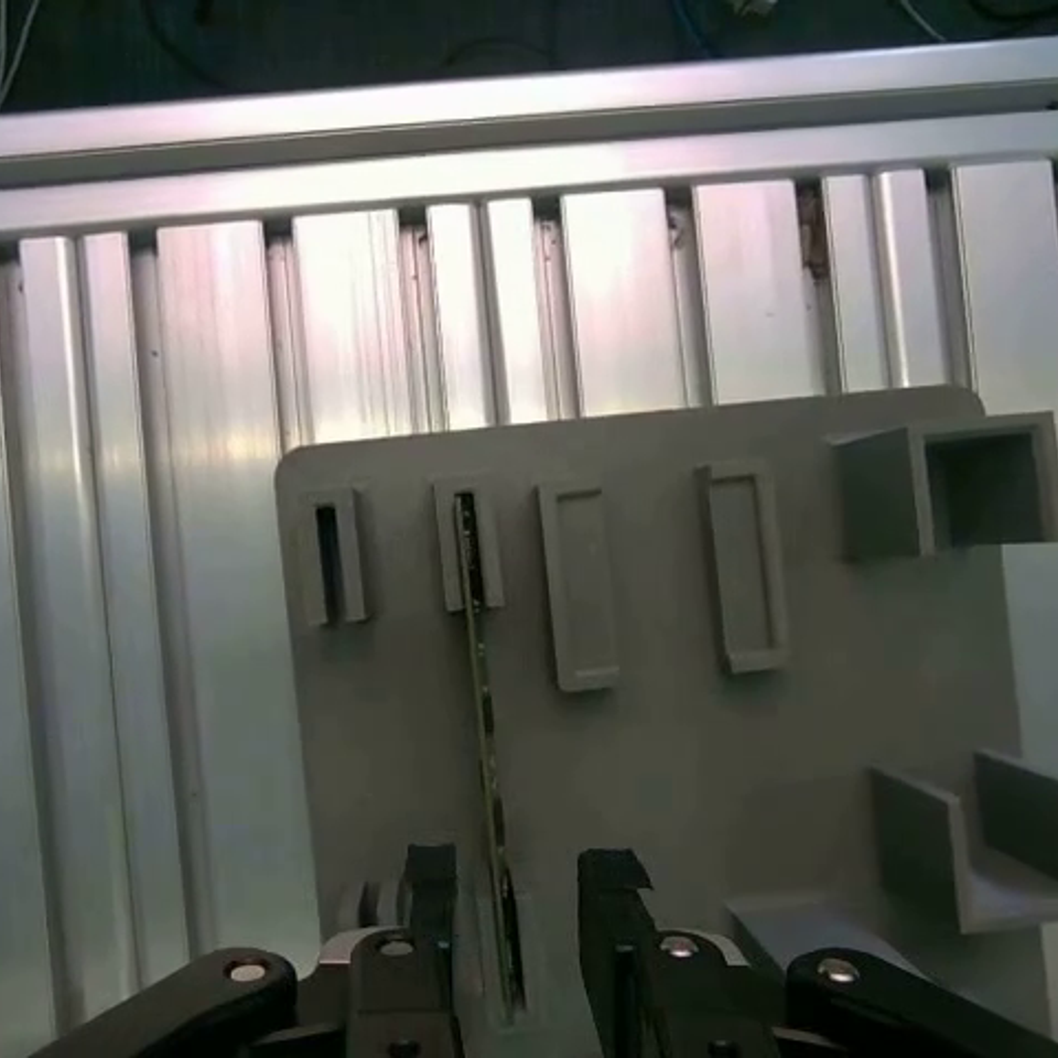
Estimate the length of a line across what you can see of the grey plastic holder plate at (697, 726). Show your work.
Real size ≈ 20.5 cm
Edges: (307, 771), (1014, 700)
Size in the image = √((1014 − 307)² + (771 − 700)²) = 711 px
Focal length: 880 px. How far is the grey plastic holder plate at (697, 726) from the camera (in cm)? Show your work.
Distance from the camera = focal length × real size / size in the image = 880 × 20.5 / 711 = 25.4 cm
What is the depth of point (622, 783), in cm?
24.7
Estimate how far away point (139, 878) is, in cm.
25.2
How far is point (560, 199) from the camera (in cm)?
25.9
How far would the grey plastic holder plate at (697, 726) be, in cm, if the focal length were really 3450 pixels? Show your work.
Distance from the camera = focal length × real size / size in the image = 3450 × 20.5 / 711 = 99.5 cm
